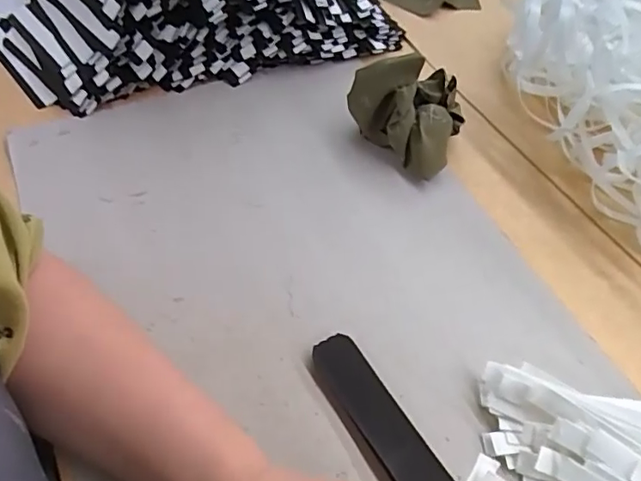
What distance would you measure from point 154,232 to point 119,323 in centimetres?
12.5

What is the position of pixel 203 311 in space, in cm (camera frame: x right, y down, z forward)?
(-8.8, 5.3, 40.6)

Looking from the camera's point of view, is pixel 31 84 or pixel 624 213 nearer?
pixel 624 213

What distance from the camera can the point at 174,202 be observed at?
472 mm

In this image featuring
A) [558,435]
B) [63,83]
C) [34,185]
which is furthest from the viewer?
[63,83]

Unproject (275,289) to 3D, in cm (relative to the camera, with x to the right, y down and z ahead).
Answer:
(-3.5, 3.8, 42.1)

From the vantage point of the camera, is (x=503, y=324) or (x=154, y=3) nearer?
(x=503, y=324)

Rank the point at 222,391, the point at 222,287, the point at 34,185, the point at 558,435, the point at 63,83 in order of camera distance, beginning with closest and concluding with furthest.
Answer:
the point at 558,435
the point at 222,391
the point at 222,287
the point at 34,185
the point at 63,83

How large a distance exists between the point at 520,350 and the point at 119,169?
370 millimetres

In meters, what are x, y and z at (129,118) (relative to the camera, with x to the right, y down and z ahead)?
(-0.188, -0.120, 0.533)

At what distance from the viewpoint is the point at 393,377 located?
0.384 metres

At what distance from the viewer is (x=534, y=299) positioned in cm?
42.4

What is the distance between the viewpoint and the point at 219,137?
529 mm

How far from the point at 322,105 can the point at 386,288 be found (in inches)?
8.95

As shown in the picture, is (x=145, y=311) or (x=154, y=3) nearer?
(x=145, y=311)

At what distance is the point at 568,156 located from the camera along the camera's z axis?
0.511m

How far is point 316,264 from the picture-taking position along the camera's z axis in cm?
43.5

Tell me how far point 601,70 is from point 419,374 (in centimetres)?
31.7

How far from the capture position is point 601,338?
0.407 m

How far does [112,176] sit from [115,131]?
0.063m

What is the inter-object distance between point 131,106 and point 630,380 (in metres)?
0.495

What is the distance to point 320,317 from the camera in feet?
1.321

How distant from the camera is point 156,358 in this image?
0.323 meters
